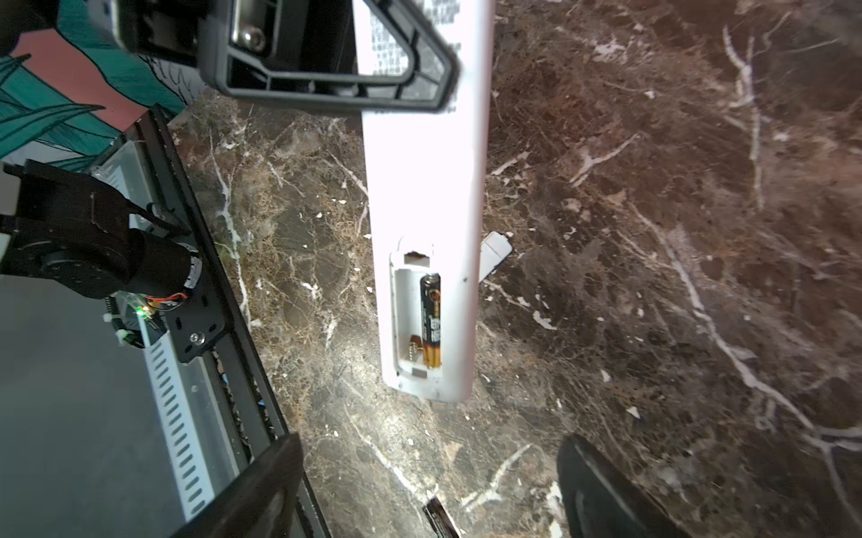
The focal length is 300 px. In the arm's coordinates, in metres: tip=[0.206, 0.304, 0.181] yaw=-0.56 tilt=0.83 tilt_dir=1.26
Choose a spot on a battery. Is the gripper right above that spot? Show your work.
Battery: pixel (429, 283)
Going straight down, the gripper lands at: (479, 412)
Offset right in the image ≈ -0.003 m
Offset up in the image ≈ 0.058 m
Image right, in the arm's axes = (cos(yaw), sin(yaw)) = (cos(-0.56), sin(-0.56)) = (0.847, -0.531)
Image up, in the arm's axes = (-sin(yaw), cos(yaw)) = (0.531, 0.847)
Move = offset right × image right + offset up × image up = -0.003 × (0.847, -0.531) + 0.058 × (0.531, 0.847) = (0.028, 0.051) m
New position = tip + move = (0.206, 0.304) + (0.028, 0.051) = (0.234, 0.355) m
Distance to move = √(0.028² + 0.051²) = 0.058 m
Lined up (within 0.02 m)? 0.058 ≥ 0.02, so no
